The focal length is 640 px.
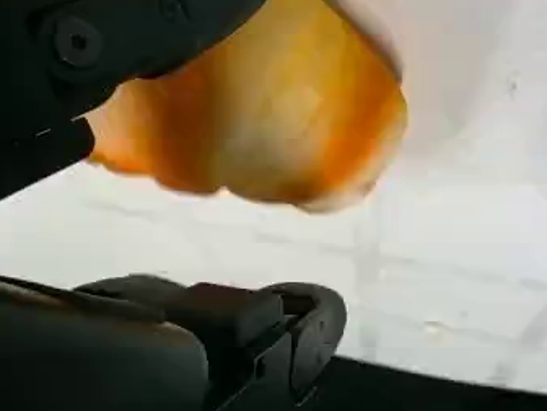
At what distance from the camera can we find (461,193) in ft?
0.73

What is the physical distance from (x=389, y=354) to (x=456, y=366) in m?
0.04

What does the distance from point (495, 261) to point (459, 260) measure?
1.3cm

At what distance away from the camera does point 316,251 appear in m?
0.29

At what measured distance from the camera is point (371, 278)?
299 mm

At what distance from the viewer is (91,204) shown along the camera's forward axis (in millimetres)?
338

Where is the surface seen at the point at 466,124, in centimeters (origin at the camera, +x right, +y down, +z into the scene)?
(5.7, -2.4, 19.4)

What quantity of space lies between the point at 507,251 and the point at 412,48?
0.340 ft

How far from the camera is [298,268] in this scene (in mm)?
313

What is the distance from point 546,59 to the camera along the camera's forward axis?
0.543 ft

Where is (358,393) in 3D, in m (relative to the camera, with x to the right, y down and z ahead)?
(0.081, 0.181, 0.626)

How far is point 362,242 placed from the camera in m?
0.27

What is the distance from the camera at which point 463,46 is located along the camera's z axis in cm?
17.0

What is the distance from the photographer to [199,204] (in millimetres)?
295

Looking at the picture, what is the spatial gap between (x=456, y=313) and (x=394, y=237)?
0.225ft

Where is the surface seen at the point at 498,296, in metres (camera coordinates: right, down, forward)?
(0.095, 0.038, 0.279)

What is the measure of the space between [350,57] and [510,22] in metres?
0.04
